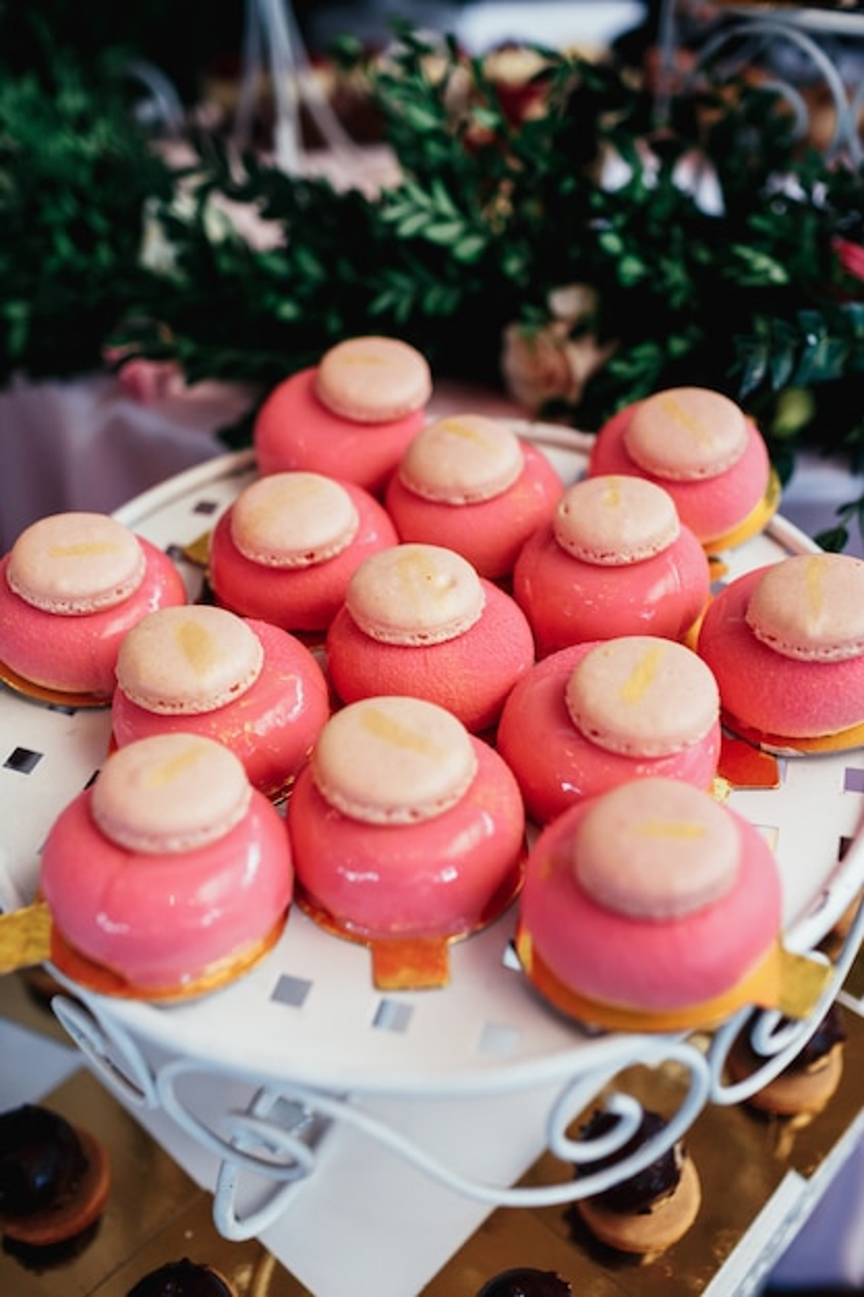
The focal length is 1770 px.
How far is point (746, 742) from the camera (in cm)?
52.2
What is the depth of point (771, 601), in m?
0.51
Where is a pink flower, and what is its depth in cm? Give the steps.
Location: (554, 353)
Edges: (521, 405), (591, 291)
Size in the image = √((591 - 521)² + (405 - 291)²) = 134 px
True size ≈ 5.6 cm
Depth = focal length · true size / size in the image = 1770 · 5.6 / 134 = 74.0 cm
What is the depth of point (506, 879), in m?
0.47
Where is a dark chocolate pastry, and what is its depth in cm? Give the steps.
Location: (645, 1177)
Edges: (603, 1111), (653, 1202)
Size in the image = √((653 - 603)² + (1202 - 1111)²) = 104 px
True size ≈ 3.1 cm
Depth = focal length · true size / size in the image = 1770 · 3.1 / 104 = 52.8 cm
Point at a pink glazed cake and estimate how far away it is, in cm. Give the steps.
Location: (405, 825)
Edges: (363, 701), (444, 939)
Size in the image = √((444 - 363)² + (939 - 701)²) = 251 px
True size ≈ 6.5 cm
Depth = focal length · true size / size in the image = 1770 · 6.5 / 251 = 45.8 cm
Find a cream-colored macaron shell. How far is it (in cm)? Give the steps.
Location: (655, 850)
Edges: (574, 852), (738, 848)
Size in the image = √((738 - 574)² + (852 - 848)²) = 164 px
True size ≈ 4.0 cm
Depth = focal length · true size / size in the image = 1770 · 4.0 / 164 = 43.2 cm
